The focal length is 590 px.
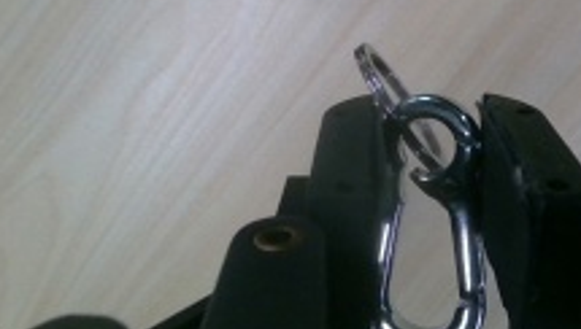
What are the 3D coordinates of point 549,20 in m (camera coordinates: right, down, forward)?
(0.106, -0.059, 0.224)

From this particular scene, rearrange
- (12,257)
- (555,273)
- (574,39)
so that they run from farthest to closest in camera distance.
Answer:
(12,257) > (574,39) > (555,273)

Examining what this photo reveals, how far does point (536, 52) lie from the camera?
22.9 cm

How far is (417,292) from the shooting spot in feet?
0.866

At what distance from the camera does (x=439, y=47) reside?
23.3cm

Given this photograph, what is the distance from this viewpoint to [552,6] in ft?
0.731

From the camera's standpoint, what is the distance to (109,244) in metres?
0.273

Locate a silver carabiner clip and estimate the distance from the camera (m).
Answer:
(428, 230), 0.255 m

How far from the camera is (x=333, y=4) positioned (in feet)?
0.766

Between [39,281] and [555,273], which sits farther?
[39,281]

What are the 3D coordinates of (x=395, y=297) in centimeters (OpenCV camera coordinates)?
(4.8, 6.0, 26.6)

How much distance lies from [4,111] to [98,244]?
68mm

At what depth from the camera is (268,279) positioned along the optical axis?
66 mm

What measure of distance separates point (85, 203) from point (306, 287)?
0.732ft

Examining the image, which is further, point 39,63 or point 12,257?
point 12,257

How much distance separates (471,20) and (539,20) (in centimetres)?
2.8

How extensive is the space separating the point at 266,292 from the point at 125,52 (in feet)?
0.670

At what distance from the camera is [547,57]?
0.229 meters
